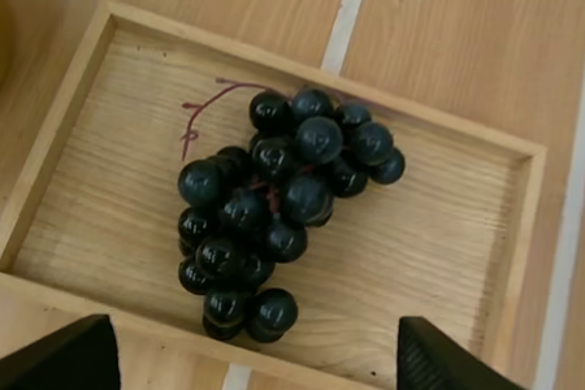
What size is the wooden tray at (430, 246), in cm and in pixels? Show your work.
True size ≈ 26.2 cm
Edges: (37, 137), (517, 297)
Apparent size = √((517 - 37)² + (297 - 137)²) = 506 px
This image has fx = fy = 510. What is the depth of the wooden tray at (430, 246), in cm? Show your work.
Distance from the camera = focal length · true size / apparent size = 510 · 26.2 / 506 = 26.4 cm
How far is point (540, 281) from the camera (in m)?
0.292
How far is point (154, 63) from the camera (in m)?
0.285
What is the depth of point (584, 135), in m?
0.316
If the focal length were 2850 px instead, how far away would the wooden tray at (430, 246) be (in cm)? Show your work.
Distance from the camera = focal length · true size / apparent size = 2850 · 26.2 / 506 = 147.6 cm
